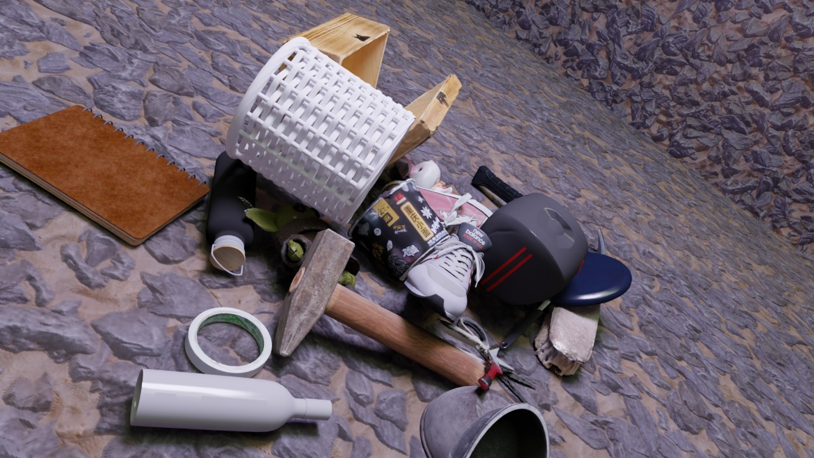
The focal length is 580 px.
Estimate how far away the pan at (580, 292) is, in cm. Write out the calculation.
Edges: (597, 252), (501, 350)
True size parallel to the image plane ≈ 23.8 cm
Apparent size = √((597 − 501)² + (350 − 252)²) = 137 px
Depth = focal length × true size / apparent size = 580 × 23.8 / 137 = 100.8 cm
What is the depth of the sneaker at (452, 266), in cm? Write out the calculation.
Edges: (479, 228), (428, 302)
True size parallel to the image plane ≈ 12.7 cm
Apparent size = √((479 − 428)² + (302 − 228)²) = 90 px
Depth = focal length × true size / apparent size = 580 × 12.7 / 90 = 81.8 cm
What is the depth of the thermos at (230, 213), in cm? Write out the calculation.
Edges: (238, 160), (225, 272)
True size parallel to the image plane ≈ 15.5 cm
Apparent size = √((238 − 225)² + (272 − 160)²) = 113 px
Depth = focal length × true size / apparent size = 580 × 15.5 / 113 = 79.6 cm
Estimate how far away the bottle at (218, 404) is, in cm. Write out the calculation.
Edges: (133, 396), (331, 412)
True size parallel to the image plane ≈ 20.2 cm
Apparent size = √((331 − 133)² + (412 − 396)²) = 199 px
Depth = focal length × true size / apparent size = 580 × 20.2 / 199 = 58.9 cm
